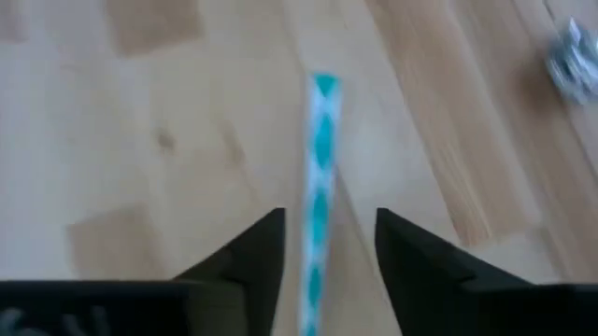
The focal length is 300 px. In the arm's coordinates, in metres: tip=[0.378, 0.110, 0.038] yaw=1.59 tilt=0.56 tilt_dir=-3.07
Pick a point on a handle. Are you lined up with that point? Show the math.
Handle: at (319, 177)
Where the gripper would land: (329, 221)
Offset right in the picture ≈ -0.006 m
Offset up in the picture ≈ 0.021 m
Picture right, in the arm's axes = (cos(yaw), sin(yaw)) = (cos(1.59), sin(1.59)) = (-0.019, 1.000)
Picture up, in the arm's axes = (-sin(yaw), cos(yaw)) = (-1.000, -0.019)
Move = offset right × picture right + offset up × picture up = -0.006 × (-0.019, 1.000) + 0.021 × (-1.000, -0.019) = (-0.021, -0.006) m
Goal = tip + move = (0.378, 0.110) + (-0.021, -0.006) = (0.357, 0.104) m
Length of the move = √((-0.021)² + (-0.006)²) = 0.022 m
Lined up (within 0.02 m)? 0.022 ≥ 0.02, so no
